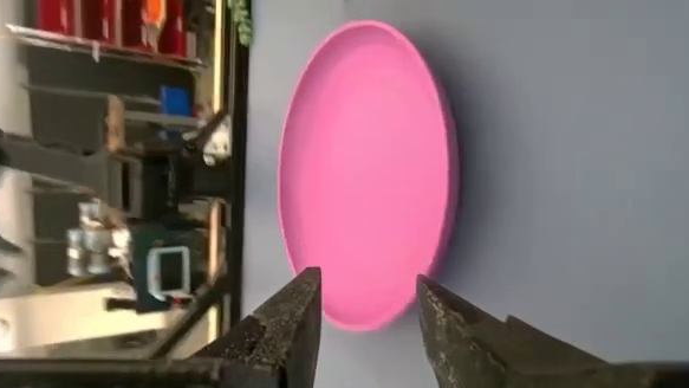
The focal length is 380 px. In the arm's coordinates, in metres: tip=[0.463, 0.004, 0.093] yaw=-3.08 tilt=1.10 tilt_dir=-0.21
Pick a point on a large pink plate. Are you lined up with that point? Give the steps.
Large pink plate: pixel (368, 173)
Where the gripper would land if lowered straight down: (571, 247)
Error right in the image ≈ -0.130 m
Error up in the image ≈ 0.029 m
Image right, in the arm's axes = (cos(yaw), sin(yaw)) = (cos(-3.08), sin(-3.08)) = (-0.998, -0.062)
Image up, in the arm's axes = (-sin(yaw), cos(yaw)) = (0.062, -0.998)
Move = error right × image right + error up × image up = -0.130 × (-0.998, -0.062) + 0.029 × (0.062, -0.998) = (0.132, -0.021) m
Target = tip + move = (0.463, 0.004) + (0.132, -0.021) = (0.595, -0.017) m
Distance to move = √(0.132² + (-0.021)²) = 0.134 m
Lined up (within 0.02 m)? 0.134 ≥ 0.02, so no
